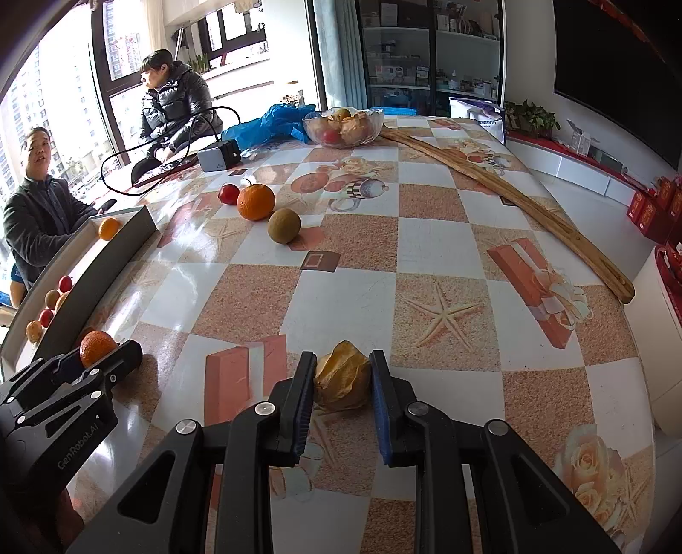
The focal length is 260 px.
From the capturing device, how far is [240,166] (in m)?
0.342

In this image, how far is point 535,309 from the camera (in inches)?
5.38

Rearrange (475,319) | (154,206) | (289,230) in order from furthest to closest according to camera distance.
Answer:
1. (154,206)
2. (289,230)
3. (475,319)

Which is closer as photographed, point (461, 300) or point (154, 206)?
point (461, 300)

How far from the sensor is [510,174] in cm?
25.7

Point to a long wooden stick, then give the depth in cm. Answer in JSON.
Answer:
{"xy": [503, 183], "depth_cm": 22.3}

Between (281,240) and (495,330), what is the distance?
0.160 meters

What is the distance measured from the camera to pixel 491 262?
0.168m

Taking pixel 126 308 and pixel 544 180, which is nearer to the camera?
pixel 126 308

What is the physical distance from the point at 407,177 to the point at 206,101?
140.0 centimetres

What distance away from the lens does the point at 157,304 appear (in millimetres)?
170

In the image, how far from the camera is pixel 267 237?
0.209m

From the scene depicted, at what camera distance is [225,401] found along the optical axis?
0.120 meters

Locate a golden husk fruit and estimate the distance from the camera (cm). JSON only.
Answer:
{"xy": [342, 375], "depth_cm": 10.0}

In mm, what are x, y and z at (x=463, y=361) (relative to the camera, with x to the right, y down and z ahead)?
(62, 36, 123)

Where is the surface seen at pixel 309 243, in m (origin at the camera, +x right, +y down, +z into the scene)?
(-0.026, -0.036, 0.197)

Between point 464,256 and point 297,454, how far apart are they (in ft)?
0.538

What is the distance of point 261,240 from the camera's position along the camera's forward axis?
207 millimetres

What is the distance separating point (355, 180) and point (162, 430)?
0.275m
